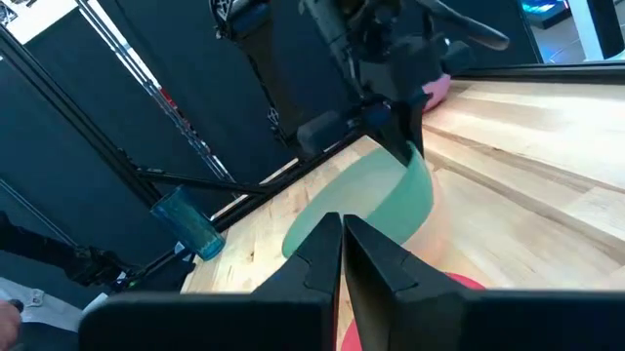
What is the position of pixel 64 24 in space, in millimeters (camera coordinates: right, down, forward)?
(-1141, -703, 1455)

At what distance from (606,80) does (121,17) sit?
1.776 meters

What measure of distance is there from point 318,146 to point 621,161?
0.882 feet

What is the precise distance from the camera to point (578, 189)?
28.1 centimetres

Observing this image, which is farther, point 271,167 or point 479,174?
point 271,167

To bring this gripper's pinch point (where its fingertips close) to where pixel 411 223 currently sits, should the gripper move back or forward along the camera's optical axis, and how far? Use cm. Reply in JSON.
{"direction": "forward", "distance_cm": 15.3}

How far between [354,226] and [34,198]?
77.78 inches

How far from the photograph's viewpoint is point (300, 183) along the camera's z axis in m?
0.737

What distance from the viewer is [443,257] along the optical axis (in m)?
0.310

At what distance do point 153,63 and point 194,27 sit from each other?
0.271 meters

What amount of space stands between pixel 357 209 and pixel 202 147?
4.878 feet

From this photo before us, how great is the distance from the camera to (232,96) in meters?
1.619

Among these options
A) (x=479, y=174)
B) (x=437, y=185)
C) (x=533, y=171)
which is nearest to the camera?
(x=533, y=171)

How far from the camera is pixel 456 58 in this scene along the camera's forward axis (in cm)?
30.4

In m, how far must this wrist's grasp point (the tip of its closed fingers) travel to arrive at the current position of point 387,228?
0.155

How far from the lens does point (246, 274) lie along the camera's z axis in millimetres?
526

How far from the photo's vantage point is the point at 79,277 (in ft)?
2.406

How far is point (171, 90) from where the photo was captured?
5.222ft

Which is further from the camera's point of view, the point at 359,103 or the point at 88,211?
the point at 88,211

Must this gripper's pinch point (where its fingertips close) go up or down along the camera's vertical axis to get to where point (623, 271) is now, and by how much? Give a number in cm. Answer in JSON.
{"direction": "down", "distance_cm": 4.5}

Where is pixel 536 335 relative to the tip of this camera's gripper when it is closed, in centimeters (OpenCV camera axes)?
(1.5, -0.1, -7.4)

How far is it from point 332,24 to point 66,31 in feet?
5.698

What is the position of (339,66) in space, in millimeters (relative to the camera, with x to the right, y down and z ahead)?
(27, -106, 306)

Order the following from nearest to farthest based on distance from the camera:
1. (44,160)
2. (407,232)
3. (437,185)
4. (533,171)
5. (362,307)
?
(362,307) < (407,232) < (533,171) < (437,185) < (44,160)

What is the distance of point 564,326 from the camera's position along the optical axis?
0.114ft

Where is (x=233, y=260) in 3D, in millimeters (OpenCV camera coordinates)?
(-147, 161, 601)

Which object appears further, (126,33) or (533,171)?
(126,33)
